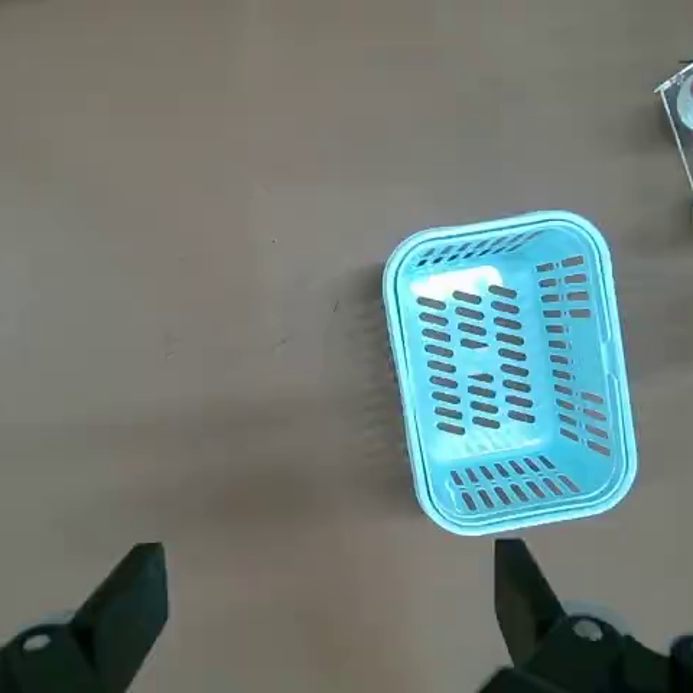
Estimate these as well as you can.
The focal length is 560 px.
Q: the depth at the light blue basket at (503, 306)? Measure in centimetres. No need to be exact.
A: Around 63 centimetres.
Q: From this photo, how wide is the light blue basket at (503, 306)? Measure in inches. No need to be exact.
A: Around 8 inches.
